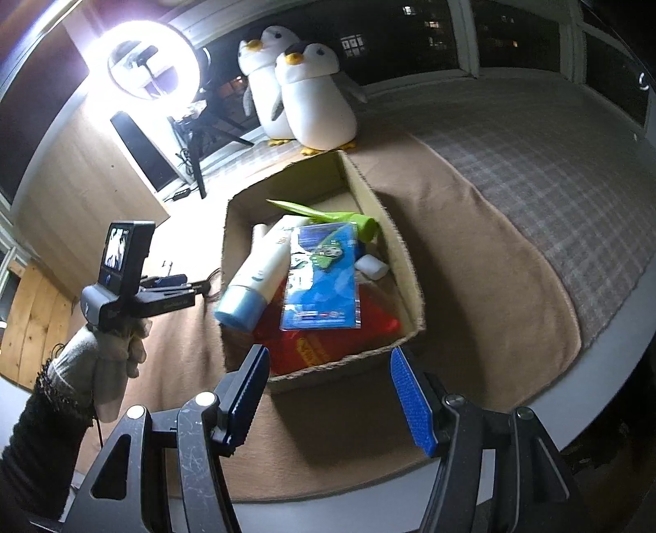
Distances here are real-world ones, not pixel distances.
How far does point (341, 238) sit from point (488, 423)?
190 millimetres

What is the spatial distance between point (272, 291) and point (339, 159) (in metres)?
0.198

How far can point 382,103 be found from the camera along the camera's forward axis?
46.7 cm

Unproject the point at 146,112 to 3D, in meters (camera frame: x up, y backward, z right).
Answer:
(0.399, -0.365, -0.425)

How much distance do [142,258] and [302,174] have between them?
22.5 centimetres

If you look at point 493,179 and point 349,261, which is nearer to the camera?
point 349,261

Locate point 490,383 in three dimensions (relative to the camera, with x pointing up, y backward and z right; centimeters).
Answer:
(-8.4, -17.4, 13.9)

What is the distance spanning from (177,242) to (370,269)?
0.394 metres

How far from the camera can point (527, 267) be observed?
0.680ft

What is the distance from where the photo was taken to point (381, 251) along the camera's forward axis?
0.852 ft

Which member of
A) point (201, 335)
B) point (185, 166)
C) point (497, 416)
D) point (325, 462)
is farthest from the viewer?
point (185, 166)

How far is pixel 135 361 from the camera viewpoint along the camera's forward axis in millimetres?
233

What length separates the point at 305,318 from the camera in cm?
18.8

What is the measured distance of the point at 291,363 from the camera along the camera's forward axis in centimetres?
20.1

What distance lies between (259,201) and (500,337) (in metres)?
0.332

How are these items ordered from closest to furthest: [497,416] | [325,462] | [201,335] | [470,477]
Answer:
[470,477] → [497,416] → [325,462] → [201,335]

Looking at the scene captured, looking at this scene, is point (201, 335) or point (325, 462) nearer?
point (325, 462)

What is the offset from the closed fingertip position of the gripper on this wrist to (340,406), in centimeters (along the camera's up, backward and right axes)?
(-7.2, -7.8, 0.9)

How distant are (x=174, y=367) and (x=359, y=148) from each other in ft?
1.461

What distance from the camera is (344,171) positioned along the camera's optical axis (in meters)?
0.314

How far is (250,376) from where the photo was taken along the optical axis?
92 millimetres

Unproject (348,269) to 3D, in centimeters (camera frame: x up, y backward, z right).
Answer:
(1.2, -20.7, 1.5)

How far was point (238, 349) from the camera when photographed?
21.6cm

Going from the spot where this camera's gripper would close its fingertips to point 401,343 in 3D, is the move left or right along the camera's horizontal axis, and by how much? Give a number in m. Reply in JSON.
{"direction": "right", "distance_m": 0.046}

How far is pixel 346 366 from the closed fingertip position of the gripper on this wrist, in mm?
49

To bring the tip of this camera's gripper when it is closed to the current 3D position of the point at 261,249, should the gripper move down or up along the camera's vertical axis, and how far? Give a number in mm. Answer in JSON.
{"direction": "up", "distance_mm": 70}

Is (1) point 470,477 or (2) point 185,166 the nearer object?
(1) point 470,477
